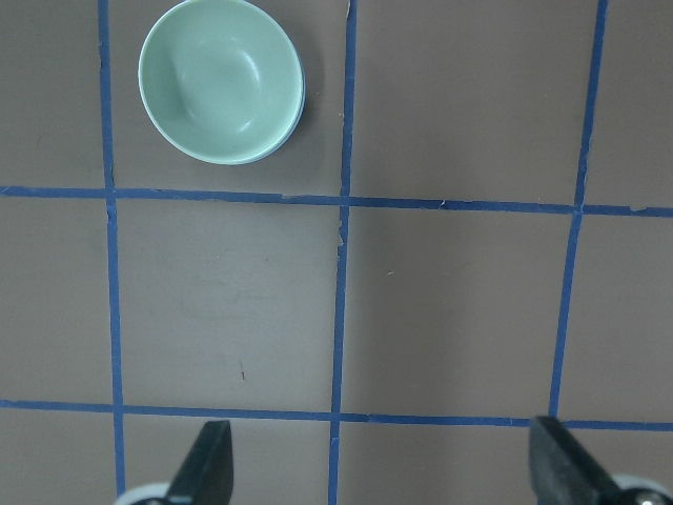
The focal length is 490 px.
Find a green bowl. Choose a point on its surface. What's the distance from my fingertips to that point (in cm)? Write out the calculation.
Where the fingertips would meet: pixel (377, 429), depth ≈ 16.0 cm
Green bowl: pixel (221, 94), depth ≈ 47.1 cm
Forward = object depth - fingertip depth = 47.1 - 16.0 = 31.1 cm
Right of the fingertips ≈ -12.6 cm
Down from the fingertips ≈ -21.2 cm
Distance = √(forward² + right² + down²) = √(31.1² + (-12.6)² + (-21.2)²) = 39.7 cm
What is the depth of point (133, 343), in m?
0.53
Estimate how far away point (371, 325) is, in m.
0.52
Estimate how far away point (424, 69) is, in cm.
48.0
